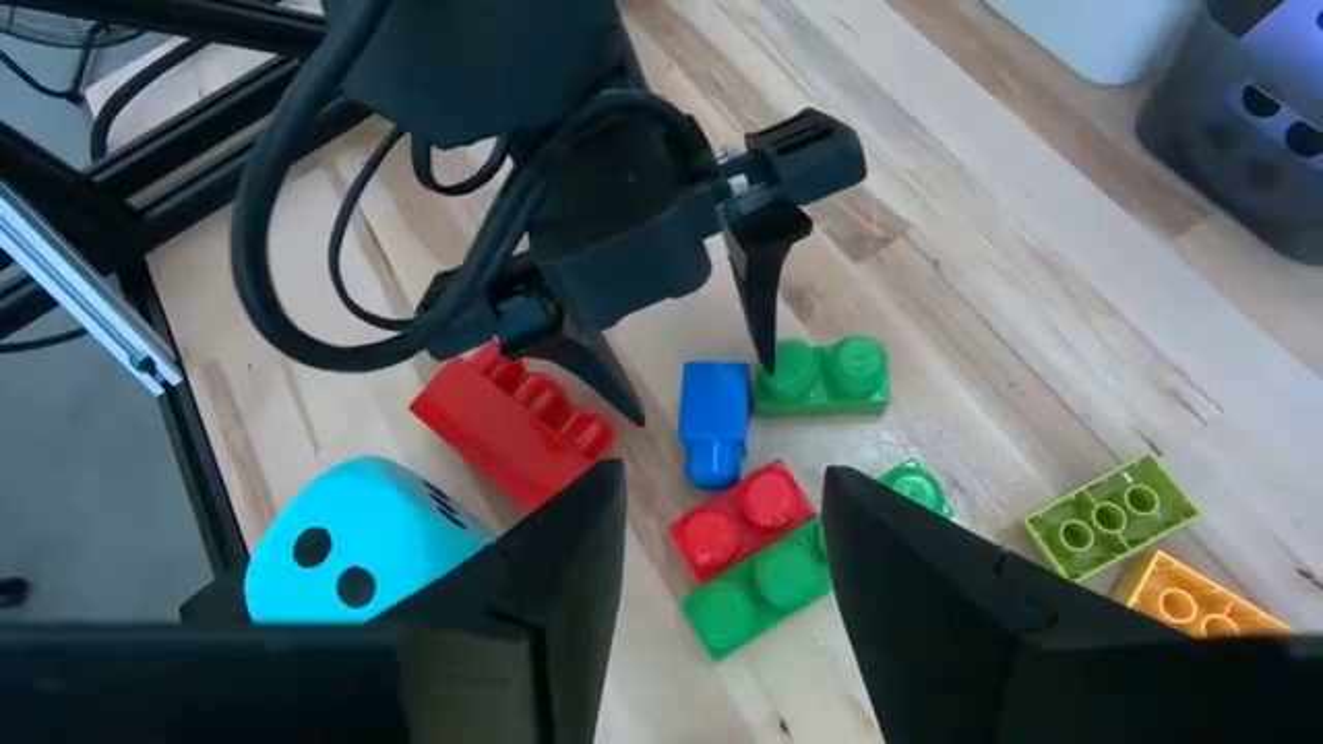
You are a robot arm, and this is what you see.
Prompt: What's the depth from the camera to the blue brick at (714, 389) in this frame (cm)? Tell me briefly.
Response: Roughly 32.2 cm.

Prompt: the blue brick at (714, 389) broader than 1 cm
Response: yes

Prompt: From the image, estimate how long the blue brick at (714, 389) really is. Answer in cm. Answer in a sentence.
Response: It's about 6.0 cm long.

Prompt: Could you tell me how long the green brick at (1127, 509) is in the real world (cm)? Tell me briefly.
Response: Looks like 6.3 cm.

